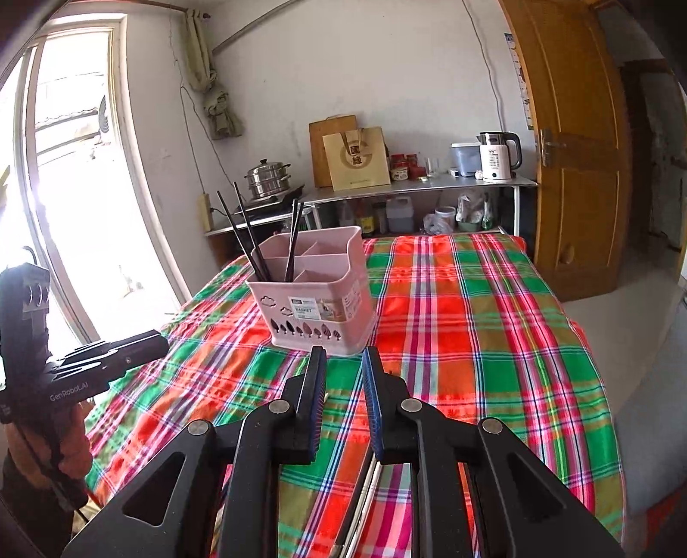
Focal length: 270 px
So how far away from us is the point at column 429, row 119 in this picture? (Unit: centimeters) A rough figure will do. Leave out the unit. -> 131
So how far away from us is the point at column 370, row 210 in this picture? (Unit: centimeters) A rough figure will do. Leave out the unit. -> 157
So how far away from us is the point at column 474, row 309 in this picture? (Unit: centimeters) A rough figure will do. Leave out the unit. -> 35
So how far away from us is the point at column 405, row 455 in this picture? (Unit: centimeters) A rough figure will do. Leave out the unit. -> 6
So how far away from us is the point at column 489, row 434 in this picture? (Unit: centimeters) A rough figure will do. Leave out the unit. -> 6
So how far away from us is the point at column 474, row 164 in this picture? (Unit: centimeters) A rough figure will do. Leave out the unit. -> 118
